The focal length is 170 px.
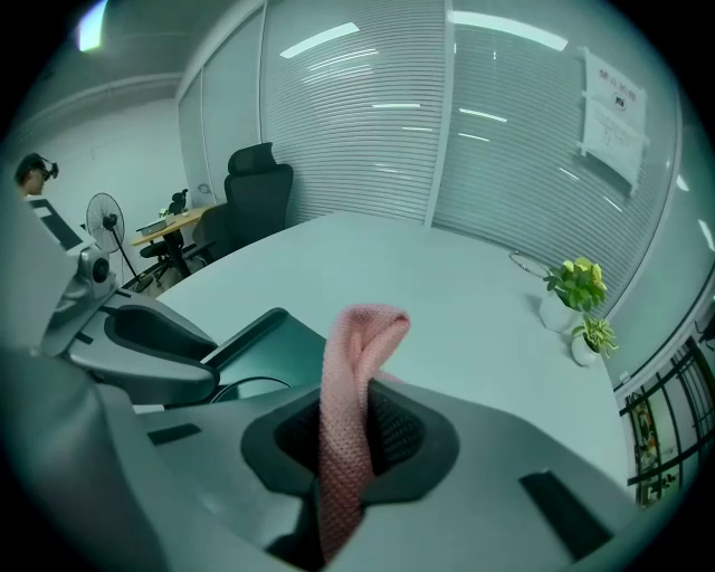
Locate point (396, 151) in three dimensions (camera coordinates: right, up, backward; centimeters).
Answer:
(15.7, 56.7, -56.3)

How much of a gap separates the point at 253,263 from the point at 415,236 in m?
0.499

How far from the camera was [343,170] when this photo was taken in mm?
702

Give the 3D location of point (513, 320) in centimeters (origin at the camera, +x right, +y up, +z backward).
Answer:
(29.5, -5.5, -25.0)

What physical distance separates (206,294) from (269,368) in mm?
302

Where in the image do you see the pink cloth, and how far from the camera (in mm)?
(360, 369), 92 mm

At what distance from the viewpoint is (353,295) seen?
0.951 ft

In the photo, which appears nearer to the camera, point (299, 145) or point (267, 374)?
point (267, 374)

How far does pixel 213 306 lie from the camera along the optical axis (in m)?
0.255

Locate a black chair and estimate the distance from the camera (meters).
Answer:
[251,184], 0.801 meters

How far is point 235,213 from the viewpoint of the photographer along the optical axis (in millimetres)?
890

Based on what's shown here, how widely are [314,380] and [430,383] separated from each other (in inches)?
5.41

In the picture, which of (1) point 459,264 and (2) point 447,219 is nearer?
(1) point 459,264

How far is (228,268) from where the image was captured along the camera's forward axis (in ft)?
1.185

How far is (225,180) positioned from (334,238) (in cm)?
98.2

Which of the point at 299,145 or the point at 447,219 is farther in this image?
the point at 299,145

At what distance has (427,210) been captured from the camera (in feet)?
2.079

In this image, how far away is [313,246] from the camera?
1.486 ft

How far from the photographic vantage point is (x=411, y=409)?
0.063 metres
